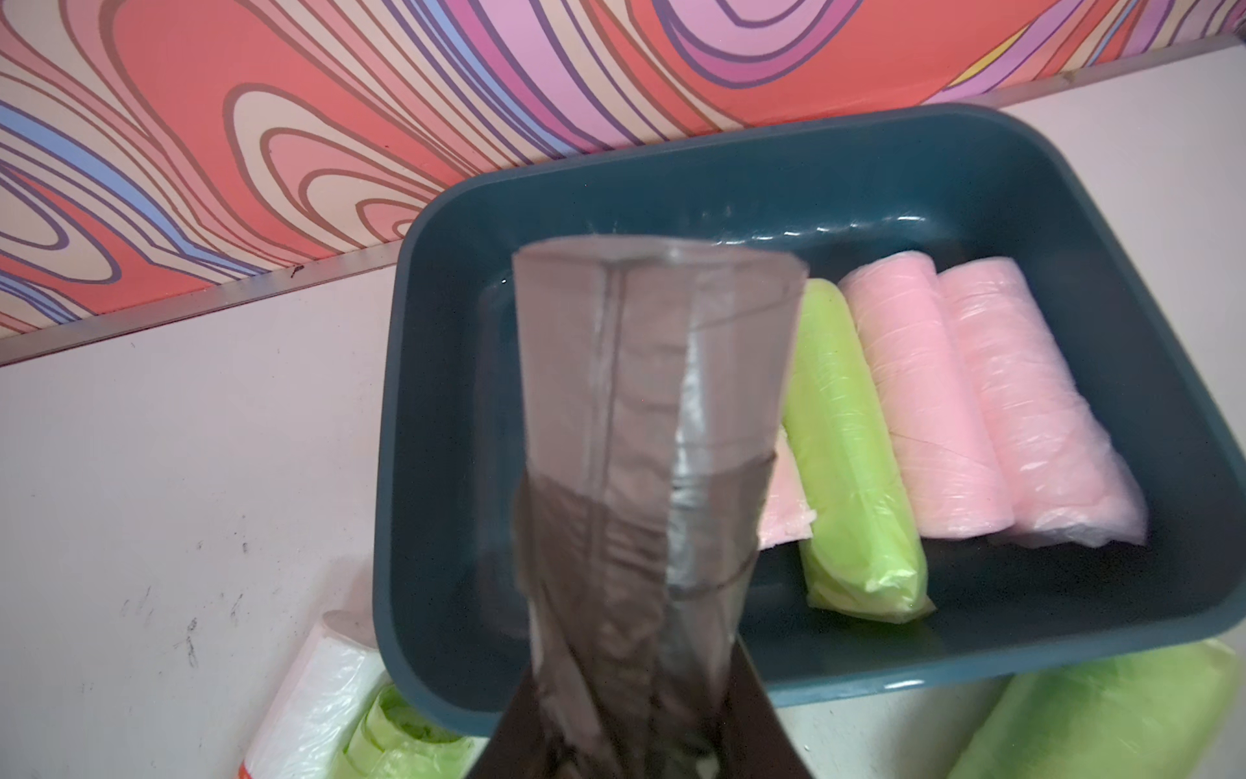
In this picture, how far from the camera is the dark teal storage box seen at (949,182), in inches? The depth is 10.6 inches.
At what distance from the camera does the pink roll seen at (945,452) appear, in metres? That's 0.206 metres.
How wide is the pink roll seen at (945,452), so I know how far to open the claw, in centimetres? Maybe 4.4 centimetres.
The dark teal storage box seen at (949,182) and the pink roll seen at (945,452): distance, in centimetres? approx 16.6 centimetres
